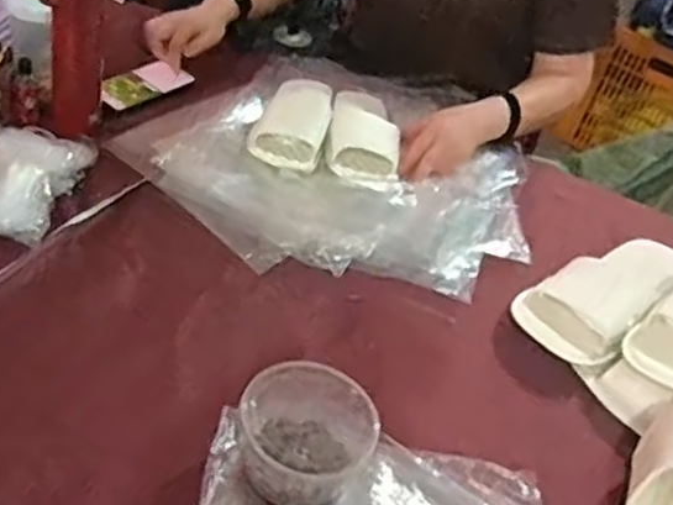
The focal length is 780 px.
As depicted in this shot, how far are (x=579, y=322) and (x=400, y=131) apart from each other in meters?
0.36

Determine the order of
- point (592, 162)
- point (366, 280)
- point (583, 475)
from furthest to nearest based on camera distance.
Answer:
point (592, 162)
point (366, 280)
point (583, 475)

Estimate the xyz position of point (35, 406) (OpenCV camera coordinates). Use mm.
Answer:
(-271, 140, 684)

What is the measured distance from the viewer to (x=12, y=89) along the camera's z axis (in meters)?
0.93

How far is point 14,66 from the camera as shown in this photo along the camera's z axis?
918mm

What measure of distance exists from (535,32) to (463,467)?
69.8 cm

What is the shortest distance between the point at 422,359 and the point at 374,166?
11.43 inches

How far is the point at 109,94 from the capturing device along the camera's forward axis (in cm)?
102.2

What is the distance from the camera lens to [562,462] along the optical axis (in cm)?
76.2

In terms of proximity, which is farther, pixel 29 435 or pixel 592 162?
pixel 592 162

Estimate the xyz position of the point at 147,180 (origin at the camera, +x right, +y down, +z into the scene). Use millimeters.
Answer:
(-227, -86, 920)

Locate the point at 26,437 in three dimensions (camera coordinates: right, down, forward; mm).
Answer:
(-273, 164, 667)

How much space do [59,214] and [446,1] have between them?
26.62 inches

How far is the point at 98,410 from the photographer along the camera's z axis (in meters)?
0.70

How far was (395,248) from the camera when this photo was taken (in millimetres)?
893

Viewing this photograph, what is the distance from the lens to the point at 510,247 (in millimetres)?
950

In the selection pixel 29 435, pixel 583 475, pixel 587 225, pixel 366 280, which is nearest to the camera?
pixel 29 435

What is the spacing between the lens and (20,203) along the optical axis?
2.624 ft

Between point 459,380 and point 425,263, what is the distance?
5.96 inches

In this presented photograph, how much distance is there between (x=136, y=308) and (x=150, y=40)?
1.557ft

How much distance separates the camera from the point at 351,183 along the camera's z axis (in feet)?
3.18

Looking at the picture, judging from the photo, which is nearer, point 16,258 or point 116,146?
point 16,258

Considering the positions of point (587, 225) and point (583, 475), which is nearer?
point (583, 475)
